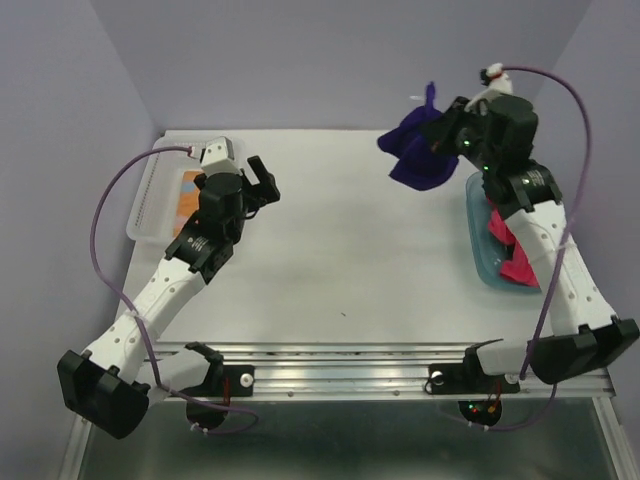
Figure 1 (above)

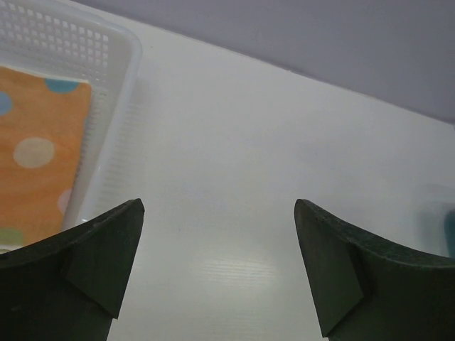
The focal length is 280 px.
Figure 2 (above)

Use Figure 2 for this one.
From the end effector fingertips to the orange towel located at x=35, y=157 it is 12.7 inches.
